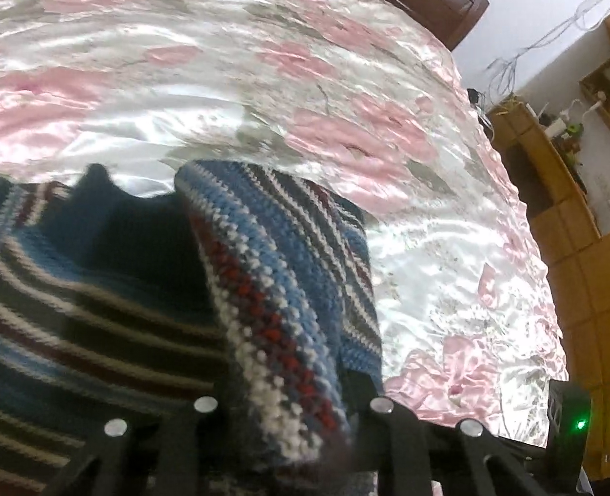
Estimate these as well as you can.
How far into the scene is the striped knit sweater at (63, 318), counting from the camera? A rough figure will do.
Approximately 0.14 m.

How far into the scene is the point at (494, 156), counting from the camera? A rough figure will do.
Approximately 0.87 m.

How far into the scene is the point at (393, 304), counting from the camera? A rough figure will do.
Approximately 0.34 m.

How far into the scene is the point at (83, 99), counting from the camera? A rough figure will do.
Approximately 0.23 m.

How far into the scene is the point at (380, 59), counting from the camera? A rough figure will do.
Approximately 0.70 m.

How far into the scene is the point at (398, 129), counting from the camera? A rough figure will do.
Approximately 0.55 m.

